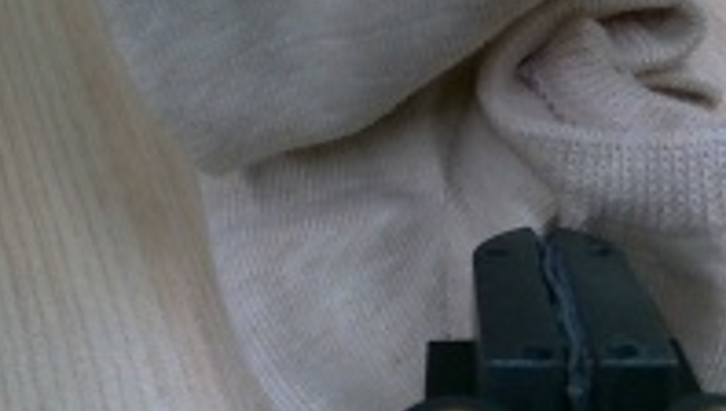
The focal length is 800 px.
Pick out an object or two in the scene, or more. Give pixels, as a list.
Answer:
- sock (430, 42)

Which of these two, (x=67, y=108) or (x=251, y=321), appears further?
(x=67, y=108)

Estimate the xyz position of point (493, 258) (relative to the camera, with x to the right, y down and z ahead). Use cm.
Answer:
(1.4, 0.6, 8.2)

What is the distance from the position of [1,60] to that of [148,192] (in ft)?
0.15

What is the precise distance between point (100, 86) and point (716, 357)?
0.386 ft

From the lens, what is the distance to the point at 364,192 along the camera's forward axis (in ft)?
0.35

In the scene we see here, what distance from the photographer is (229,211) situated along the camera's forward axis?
0.12m

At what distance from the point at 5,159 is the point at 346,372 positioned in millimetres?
82

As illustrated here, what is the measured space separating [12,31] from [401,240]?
0.10 m

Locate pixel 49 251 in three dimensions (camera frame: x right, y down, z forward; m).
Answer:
(-0.050, 0.008, 0.137)

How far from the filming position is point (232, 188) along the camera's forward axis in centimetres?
11.9

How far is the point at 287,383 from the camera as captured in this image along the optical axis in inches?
4.19

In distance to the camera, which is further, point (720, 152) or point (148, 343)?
point (148, 343)

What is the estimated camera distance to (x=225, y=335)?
12.3cm

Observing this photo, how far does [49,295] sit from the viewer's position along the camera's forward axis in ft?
0.43

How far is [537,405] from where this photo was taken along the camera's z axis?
61 millimetres

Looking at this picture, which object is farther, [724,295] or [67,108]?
[67,108]

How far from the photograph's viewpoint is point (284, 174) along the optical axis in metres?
0.11
